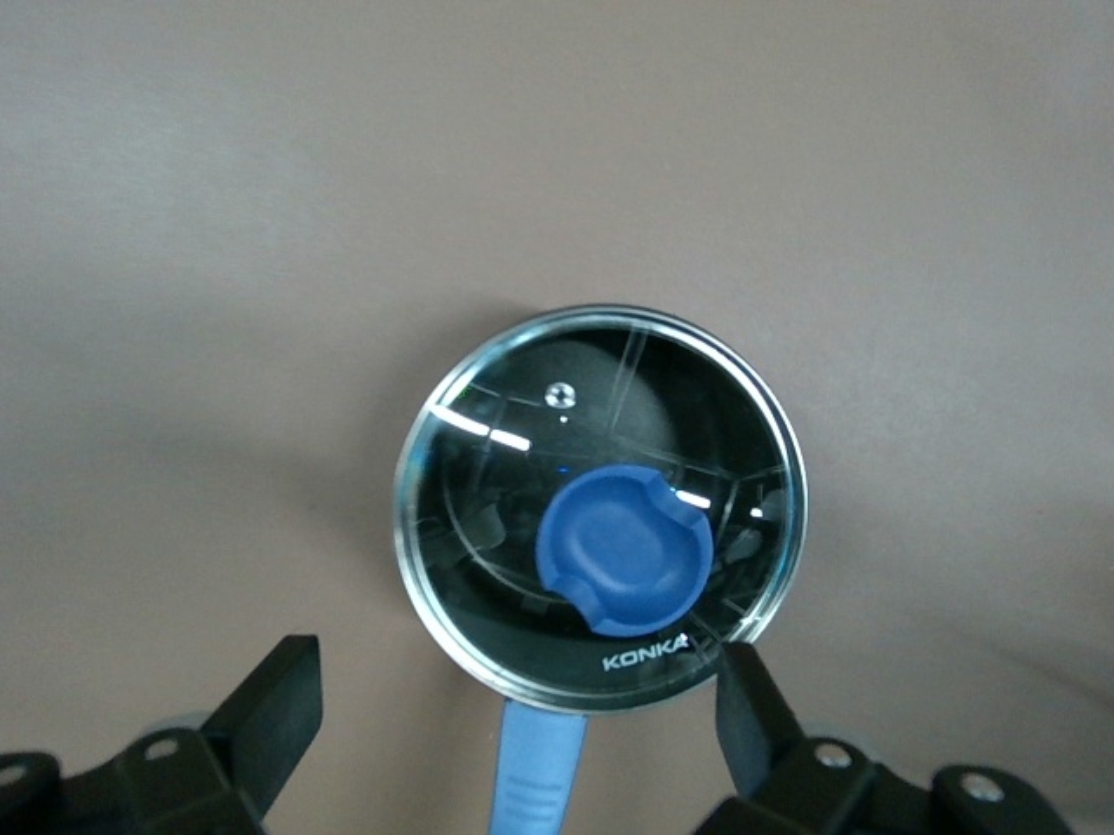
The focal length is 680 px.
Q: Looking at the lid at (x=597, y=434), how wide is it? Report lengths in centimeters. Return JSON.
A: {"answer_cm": 16.6}
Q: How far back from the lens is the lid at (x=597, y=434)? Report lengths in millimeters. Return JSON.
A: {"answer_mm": 336}
